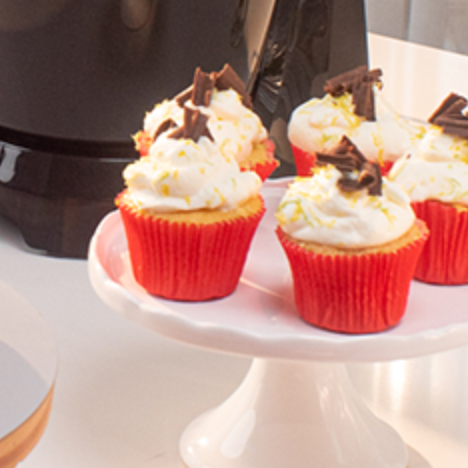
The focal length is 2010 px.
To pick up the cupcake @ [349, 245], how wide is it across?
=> approximately 6.9 centimeters
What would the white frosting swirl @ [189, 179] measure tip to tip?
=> approximately 6.8 centimeters
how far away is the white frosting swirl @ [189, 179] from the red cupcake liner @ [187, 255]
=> approximately 4.6 centimeters
